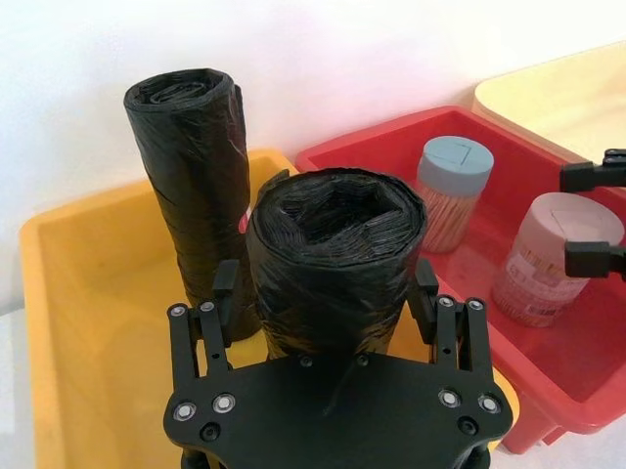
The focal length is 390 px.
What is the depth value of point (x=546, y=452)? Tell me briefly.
Depth: 21.6 centimeters.
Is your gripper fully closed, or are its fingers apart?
Open, with fingers apart around a roll
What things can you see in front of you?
Two black rolls, a yellow bin, a red bin, two lidded containers, part of a cream bin
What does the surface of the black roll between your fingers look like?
Shiny and wrinkled
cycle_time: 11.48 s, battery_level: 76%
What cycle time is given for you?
The cycle time is 11.48 s.
